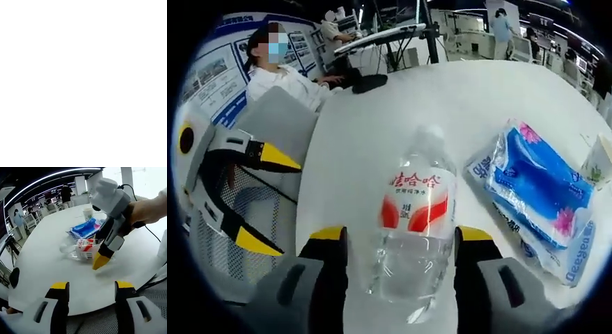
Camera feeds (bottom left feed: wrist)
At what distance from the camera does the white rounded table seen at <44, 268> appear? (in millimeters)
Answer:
Around 233mm.
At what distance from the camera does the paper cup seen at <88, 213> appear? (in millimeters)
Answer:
Around 366mm.
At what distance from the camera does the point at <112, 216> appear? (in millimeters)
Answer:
Around 123mm.
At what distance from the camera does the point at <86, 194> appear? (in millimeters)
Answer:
Around 1368mm.
